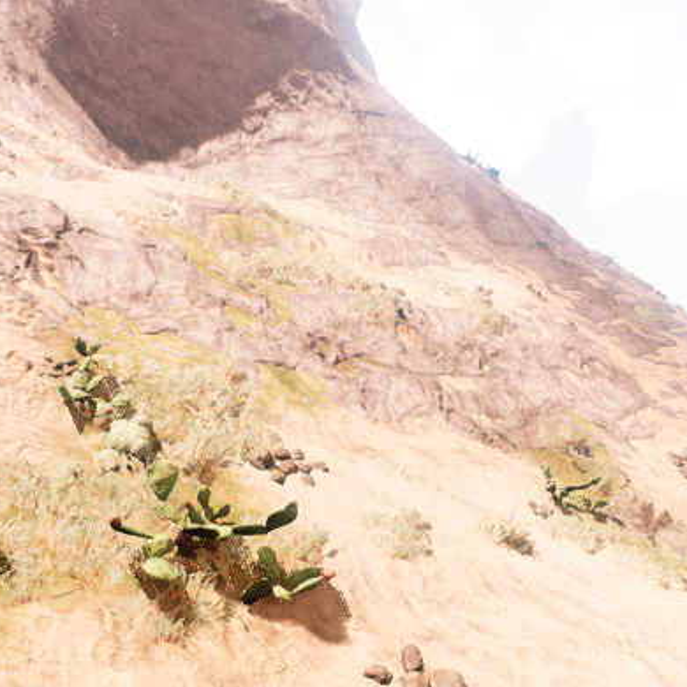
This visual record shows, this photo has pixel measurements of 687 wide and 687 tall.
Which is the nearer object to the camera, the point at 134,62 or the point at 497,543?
the point at 497,543

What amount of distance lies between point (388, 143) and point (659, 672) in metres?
15.1

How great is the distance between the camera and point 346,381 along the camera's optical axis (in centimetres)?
788

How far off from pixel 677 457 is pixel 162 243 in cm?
936

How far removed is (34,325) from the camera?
5693mm

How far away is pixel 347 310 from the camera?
29.2 ft

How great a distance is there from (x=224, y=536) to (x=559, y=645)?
8.30 ft

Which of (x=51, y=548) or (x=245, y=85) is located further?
(x=245, y=85)

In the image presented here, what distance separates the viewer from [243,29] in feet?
52.5

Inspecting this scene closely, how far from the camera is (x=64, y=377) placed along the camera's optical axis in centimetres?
522

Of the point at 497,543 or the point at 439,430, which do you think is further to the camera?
the point at 439,430

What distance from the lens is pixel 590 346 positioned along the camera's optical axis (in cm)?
1252

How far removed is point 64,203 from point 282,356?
131 inches

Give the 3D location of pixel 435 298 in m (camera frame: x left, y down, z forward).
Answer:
(-1.73, -0.80, 10.70)

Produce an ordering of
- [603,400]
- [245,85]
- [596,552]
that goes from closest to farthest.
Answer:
1. [596,552]
2. [603,400]
3. [245,85]

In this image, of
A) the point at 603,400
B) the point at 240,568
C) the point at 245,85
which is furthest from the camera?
the point at 245,85

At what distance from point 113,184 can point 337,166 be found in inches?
290

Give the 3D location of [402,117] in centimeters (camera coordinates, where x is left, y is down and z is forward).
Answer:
(-183, -694, 1824)

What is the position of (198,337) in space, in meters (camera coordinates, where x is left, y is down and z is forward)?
(1.76, -0.05, 6.84)

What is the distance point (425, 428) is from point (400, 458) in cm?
118

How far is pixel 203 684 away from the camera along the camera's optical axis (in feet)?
8.21

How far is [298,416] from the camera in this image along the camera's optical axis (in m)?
6.66

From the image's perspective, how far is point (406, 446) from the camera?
7092 millimetres
